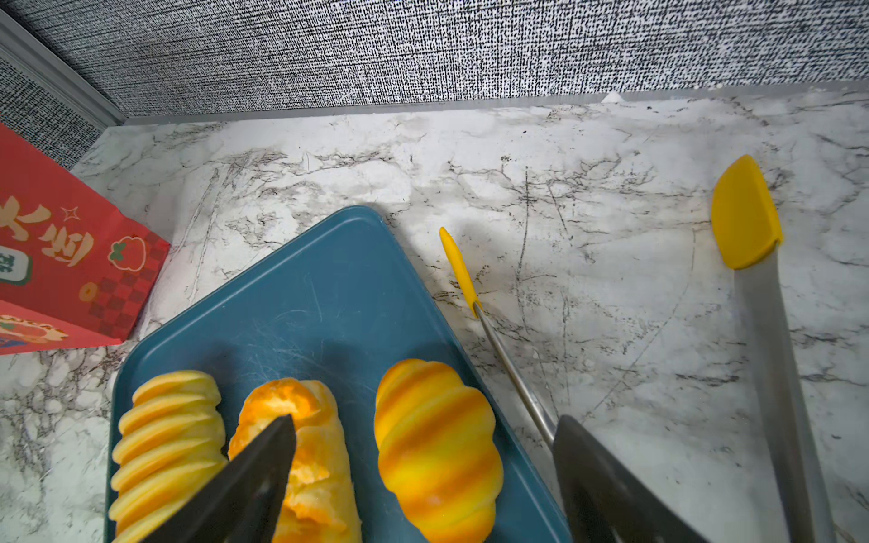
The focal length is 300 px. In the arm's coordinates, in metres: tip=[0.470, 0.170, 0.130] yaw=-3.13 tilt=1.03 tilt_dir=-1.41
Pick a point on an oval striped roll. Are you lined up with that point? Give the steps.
Oval striped roll: at (437, 452)
Where the gripper would land, going straight down: (455, 445)
Error right in the image: about -0.009 m
Error up in the image: about -0.002 m
Image right, in the arm's axes = (cos(yaw), sin(yaw)) = (cos(-3.13), sin(-3.13)) = (-1.000, -0.012)
Image up, in the arm's axes = (-sin(yaw), cos(yaw)) = (0.012, -1.000)
Move = error right * image right + error up * image up = -0.009 * (-1.000, -0.012) + (-0.002) * (0.012, -1.000) = (0.009, 0.002) m
Goal = tip + move = (0.470, 0.170) + (0.009, 0.002) = (0.479, 0.172) m
Length of the move = sqrt(0.009^2 + 0.002^2) = 0.009 m
Lined up (within 0.02 m)? 0.009 < 0.02, so yes
